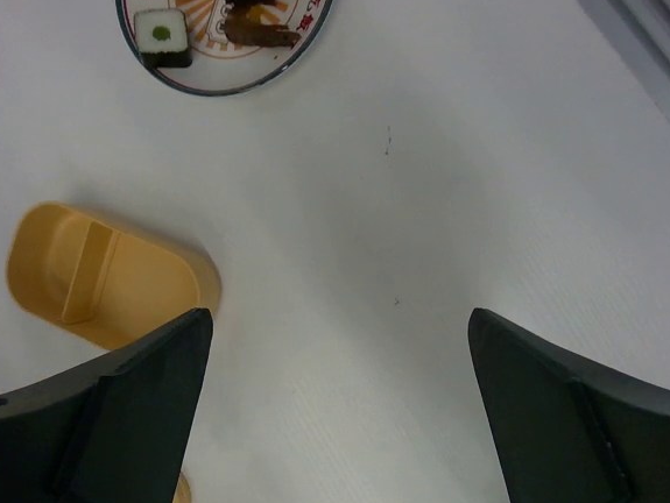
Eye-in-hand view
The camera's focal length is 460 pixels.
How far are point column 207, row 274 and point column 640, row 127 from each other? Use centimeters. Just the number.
35.4
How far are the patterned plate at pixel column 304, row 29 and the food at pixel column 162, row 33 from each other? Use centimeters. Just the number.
11.8
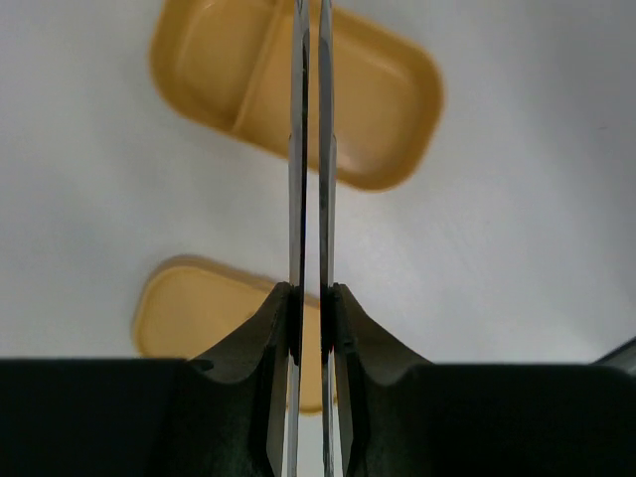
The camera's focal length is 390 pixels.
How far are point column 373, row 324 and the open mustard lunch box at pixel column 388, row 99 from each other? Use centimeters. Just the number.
23.1
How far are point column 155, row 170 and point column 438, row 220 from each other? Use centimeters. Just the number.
22.4
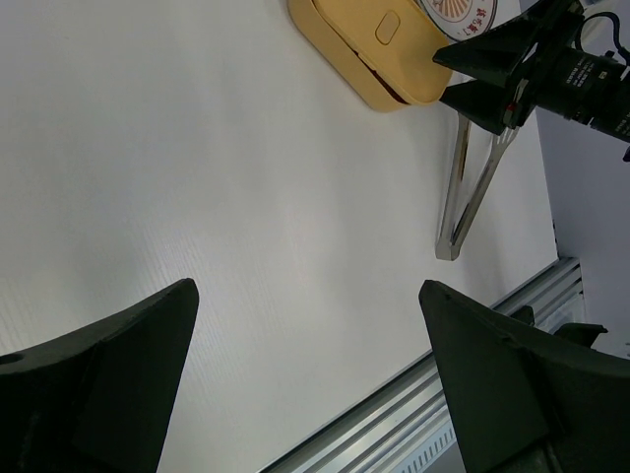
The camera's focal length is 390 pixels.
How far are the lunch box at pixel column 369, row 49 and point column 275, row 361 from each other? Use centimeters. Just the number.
34.2
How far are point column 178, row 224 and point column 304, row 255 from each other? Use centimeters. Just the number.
13.7
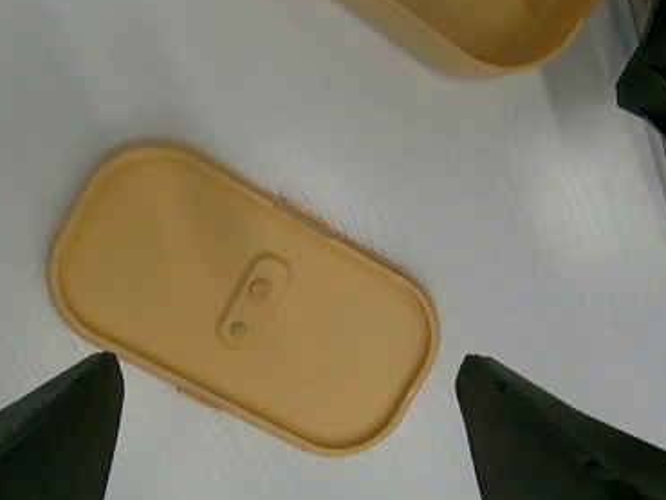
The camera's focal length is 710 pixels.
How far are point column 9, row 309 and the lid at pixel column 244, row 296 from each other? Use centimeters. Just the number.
10.7
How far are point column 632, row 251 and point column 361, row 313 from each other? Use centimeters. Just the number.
14.7
